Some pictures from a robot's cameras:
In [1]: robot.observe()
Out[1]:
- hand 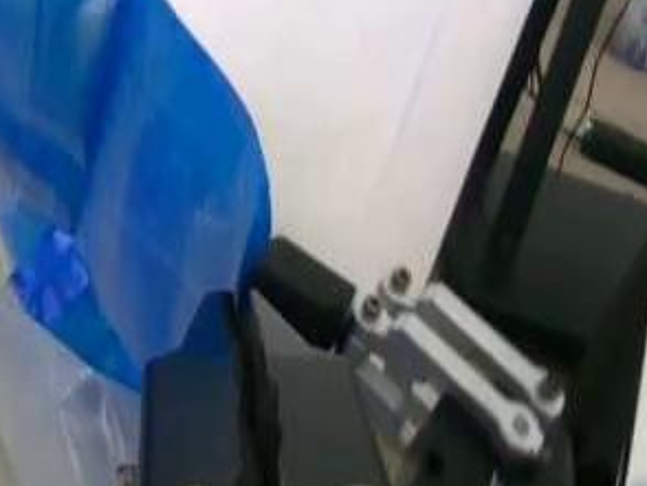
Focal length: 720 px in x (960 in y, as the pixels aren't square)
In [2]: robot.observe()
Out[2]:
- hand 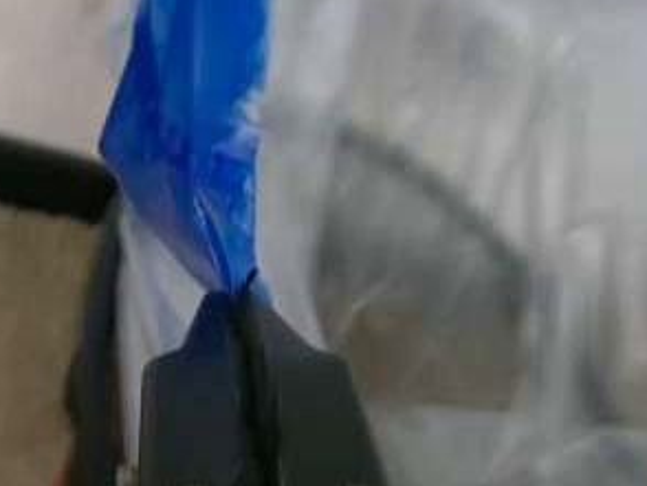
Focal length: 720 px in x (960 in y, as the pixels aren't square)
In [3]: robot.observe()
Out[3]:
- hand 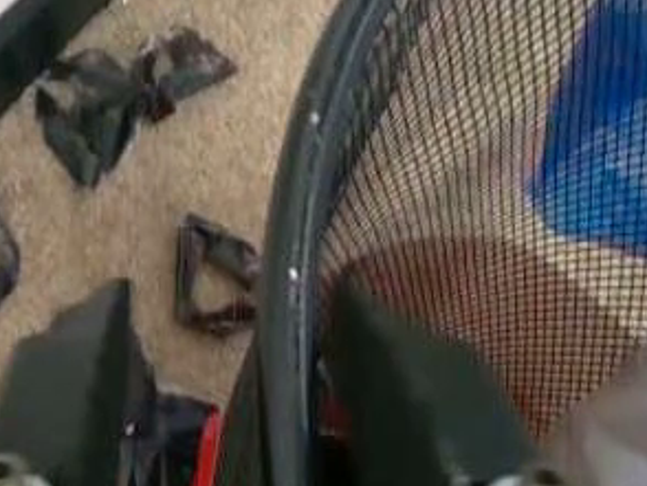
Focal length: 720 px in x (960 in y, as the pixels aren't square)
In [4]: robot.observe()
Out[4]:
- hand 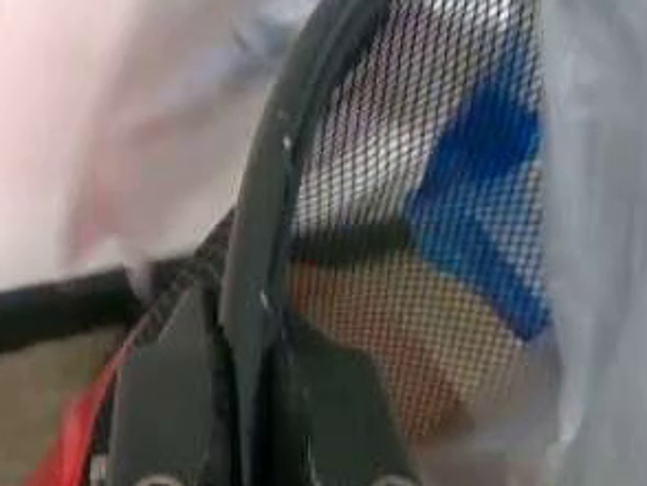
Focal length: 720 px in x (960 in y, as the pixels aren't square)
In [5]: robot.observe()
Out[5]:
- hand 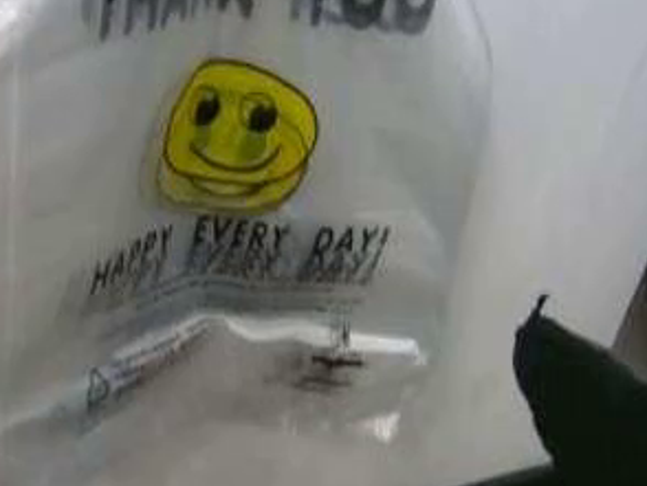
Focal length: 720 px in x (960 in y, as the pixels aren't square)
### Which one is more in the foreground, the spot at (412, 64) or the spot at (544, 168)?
The spot at (412, 64).

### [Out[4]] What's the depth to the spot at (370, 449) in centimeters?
9.8 centimeters.

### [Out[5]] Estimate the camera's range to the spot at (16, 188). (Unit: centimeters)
33.0 centimeters.

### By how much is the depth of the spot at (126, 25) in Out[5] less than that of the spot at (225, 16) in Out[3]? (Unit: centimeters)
13.2 centimeters.

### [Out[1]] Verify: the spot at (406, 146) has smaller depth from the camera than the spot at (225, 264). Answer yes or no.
No.

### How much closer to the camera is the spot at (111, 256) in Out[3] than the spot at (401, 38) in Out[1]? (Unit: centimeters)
10.6 centimeters.

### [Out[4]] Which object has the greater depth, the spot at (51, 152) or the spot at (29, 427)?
The spot at (29, 427).

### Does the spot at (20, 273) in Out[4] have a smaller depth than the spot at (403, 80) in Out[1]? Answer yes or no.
Yes.

